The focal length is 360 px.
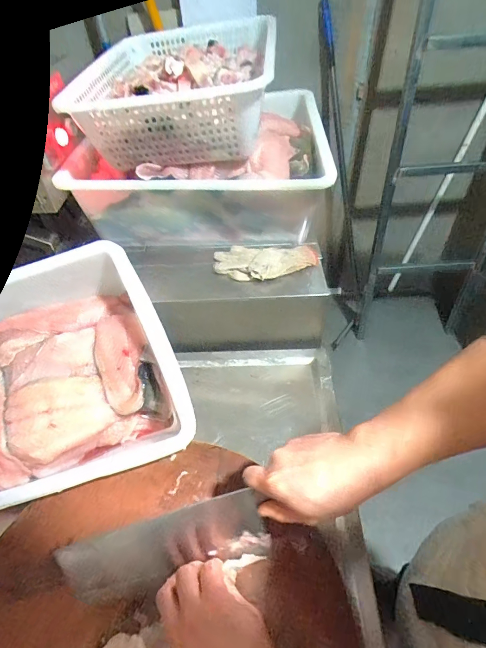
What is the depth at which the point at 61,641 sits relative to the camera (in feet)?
1.218

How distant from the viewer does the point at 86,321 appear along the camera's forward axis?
1.846 feet

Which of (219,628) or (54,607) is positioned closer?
(219,628)

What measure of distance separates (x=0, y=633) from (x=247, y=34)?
1.050m

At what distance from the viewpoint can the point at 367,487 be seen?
1.064 feet

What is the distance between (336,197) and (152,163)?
115.7cm

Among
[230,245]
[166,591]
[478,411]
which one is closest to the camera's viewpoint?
[478,411]

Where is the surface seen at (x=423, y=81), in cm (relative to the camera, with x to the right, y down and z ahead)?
(60.2, -81.1, 120.8)

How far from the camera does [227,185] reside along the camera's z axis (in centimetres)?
60.0

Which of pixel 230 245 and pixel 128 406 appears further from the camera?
pixel 230 245

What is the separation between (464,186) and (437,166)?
326 mm

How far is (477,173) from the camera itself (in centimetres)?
144.6

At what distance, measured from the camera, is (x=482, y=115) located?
4.862ft

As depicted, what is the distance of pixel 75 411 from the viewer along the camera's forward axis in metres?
0.507

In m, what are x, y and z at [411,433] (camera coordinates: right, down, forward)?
(0.149, 0.097, 0.320)

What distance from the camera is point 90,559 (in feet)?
1.267

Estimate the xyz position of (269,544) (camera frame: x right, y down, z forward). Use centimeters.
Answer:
(2.9, 24.2, 39.8)

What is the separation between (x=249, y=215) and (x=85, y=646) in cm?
63.2

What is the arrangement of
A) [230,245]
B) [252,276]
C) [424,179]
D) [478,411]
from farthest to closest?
[424,179]
[230,245]
[252,276]
[478,411]

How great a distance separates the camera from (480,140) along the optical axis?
4.703 feet

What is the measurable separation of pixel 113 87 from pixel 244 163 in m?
0.305

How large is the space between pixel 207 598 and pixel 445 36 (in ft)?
4.642

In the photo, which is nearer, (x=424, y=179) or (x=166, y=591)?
(x=166, y=591)
